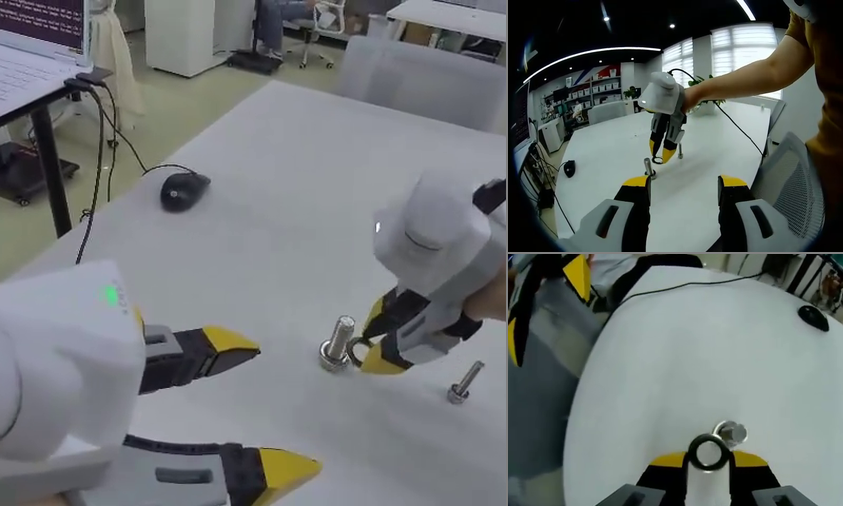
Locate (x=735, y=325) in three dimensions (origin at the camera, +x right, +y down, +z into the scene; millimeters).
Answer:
(105, -101, 246)

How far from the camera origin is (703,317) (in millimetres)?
257

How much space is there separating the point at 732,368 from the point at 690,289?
0.208m

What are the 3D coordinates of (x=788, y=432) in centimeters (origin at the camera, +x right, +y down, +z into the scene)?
(16.5, 7.9, 17.1)

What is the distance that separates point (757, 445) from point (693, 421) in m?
0.097

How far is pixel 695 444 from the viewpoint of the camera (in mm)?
122

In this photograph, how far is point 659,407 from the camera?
0.671ft

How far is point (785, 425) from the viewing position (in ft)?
0.574

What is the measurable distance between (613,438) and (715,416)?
0.491 ft

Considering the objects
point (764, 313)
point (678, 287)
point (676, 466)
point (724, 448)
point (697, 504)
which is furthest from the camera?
point (678, 287)

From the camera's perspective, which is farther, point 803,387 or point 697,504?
point 803,387

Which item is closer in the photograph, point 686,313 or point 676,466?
point 676,466

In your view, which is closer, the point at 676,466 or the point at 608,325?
the point at 676,466

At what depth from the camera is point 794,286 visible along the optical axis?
406mm

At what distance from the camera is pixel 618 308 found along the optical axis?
0.291 meters

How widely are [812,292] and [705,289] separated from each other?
1999mm

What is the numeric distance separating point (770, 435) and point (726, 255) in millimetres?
2659

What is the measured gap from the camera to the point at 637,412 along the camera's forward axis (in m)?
0.205

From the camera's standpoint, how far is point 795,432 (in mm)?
169

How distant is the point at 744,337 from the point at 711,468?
0.214 meters

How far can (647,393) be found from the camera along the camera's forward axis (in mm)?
213

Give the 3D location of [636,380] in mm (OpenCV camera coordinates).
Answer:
(-59, 1, 222)

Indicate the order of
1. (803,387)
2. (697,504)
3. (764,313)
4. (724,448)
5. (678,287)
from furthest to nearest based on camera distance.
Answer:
(678,287) → (764,313) → (803,387) → (697,504) → (724,448)
